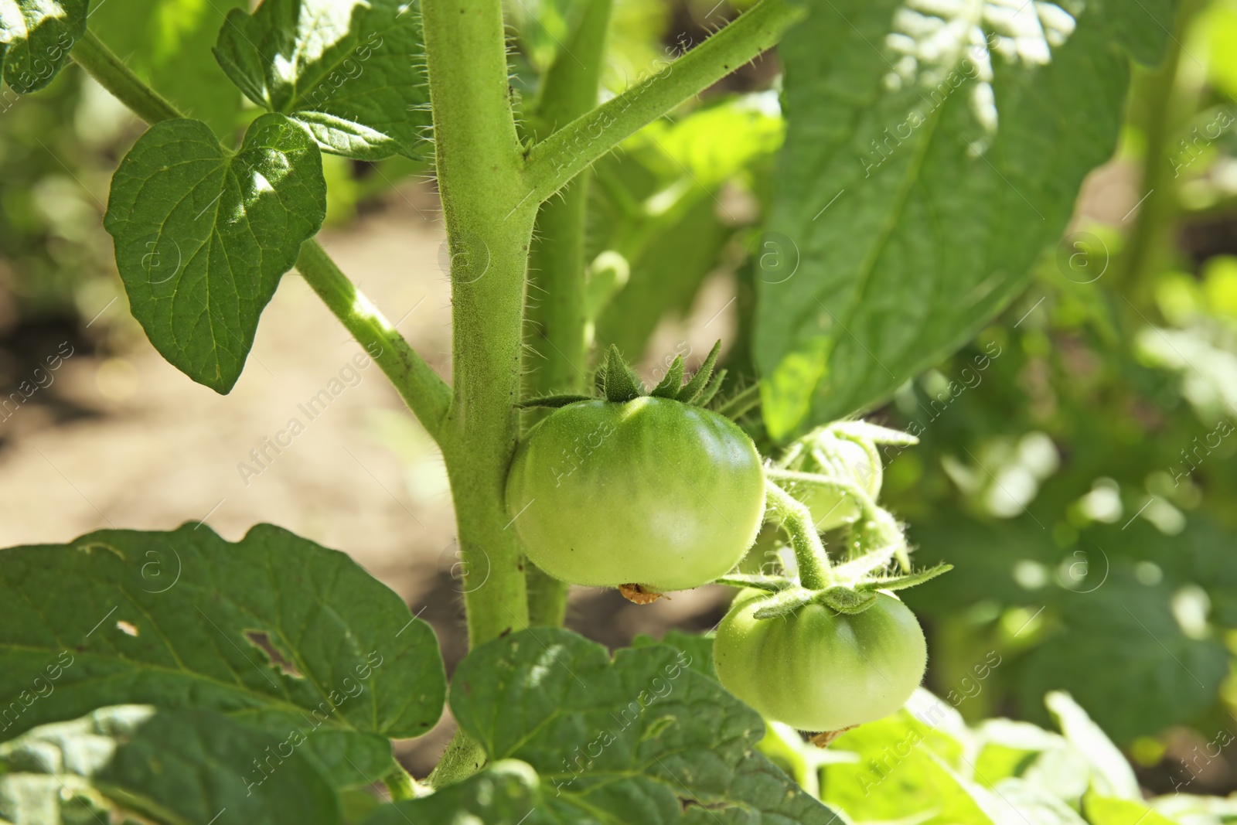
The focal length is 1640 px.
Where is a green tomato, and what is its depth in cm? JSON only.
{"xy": [636, 494], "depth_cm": 35.5}
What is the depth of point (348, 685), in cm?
36.9
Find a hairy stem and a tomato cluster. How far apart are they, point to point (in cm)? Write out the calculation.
Hairy stem: at (376, 338), depth ≈ 38.6 cm
Tomato cluster: at (710, 519), depth ≈ 35.7 cm
Offset across the image ≈ 8.7 cm
Depth offset = 38.6 - 35.7 = 2.9 cm
Distance = sqrt(offset across the image^2 + depth offset^2) = sqrt(8.7^2 + 2.9^2) = 9.2 cm
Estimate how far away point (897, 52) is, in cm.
30.4
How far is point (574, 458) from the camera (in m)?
0.356
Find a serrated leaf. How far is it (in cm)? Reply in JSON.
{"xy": [210, 236], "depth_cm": 36.8}
